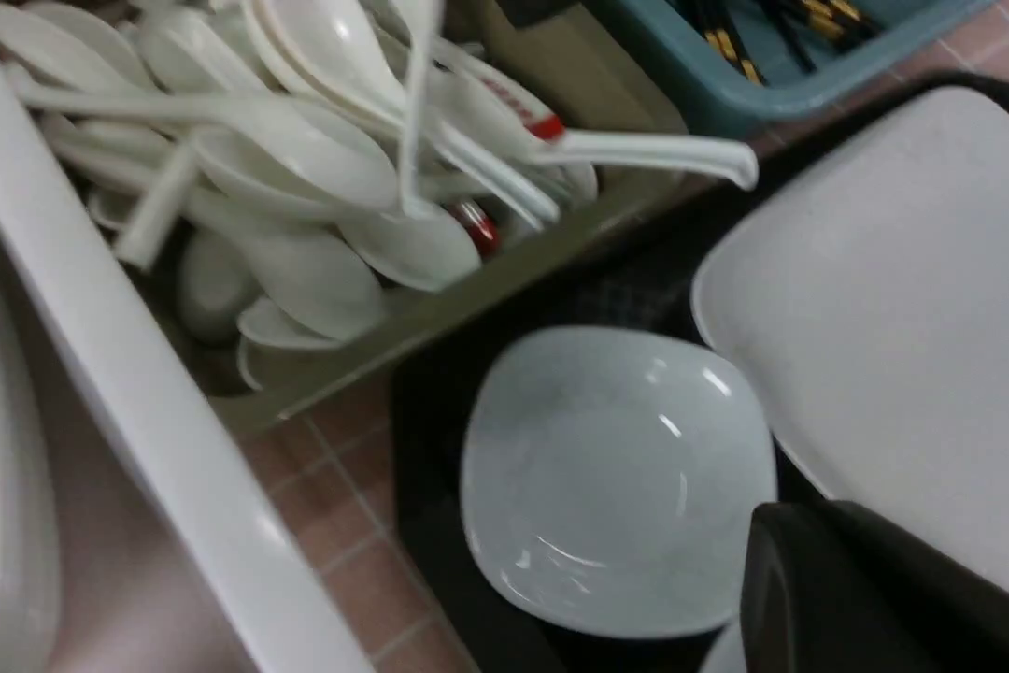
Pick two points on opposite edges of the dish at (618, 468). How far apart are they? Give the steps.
Physical span ~ 12.6 cm
Opposite edges: (577, 630), (655, 335)
Span in the image = sqrt((655 - 577)**2 + (630 - 335)**2) = 305 px
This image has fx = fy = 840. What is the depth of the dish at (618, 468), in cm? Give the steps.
Distance from the camera = focal length * physical span / span in the image = 840 * 12.6 / 305 = 34.7 cm
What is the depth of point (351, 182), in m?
0.32
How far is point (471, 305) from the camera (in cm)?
28.7
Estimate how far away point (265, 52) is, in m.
0.32
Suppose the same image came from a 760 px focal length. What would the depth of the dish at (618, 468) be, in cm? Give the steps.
Distance from the camera = focal length * physical span / span in the image = 760 * 12.6 / 305 = 31.4 cm
